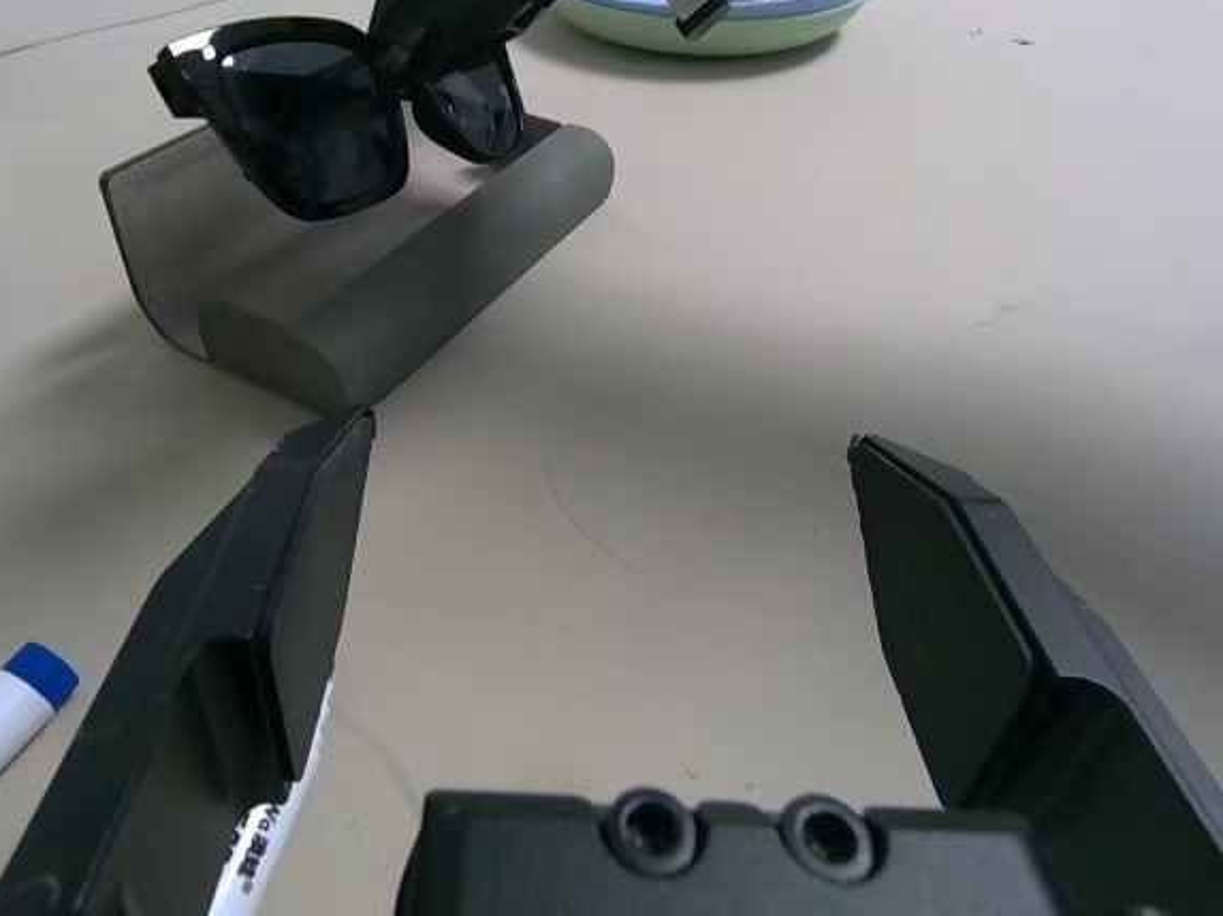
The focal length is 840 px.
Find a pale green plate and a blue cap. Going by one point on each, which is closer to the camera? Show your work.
Pale green plate: pixel (613, 24), depth ≈ 43.2 cm
Blue cap: pixel (35, 665), depth ≈ 17.3 cm
Compare the depths: 17.3 < 43.2
Closer: blue cap
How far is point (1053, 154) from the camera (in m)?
0.363
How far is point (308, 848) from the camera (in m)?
0.158
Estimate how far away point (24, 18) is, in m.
0.471
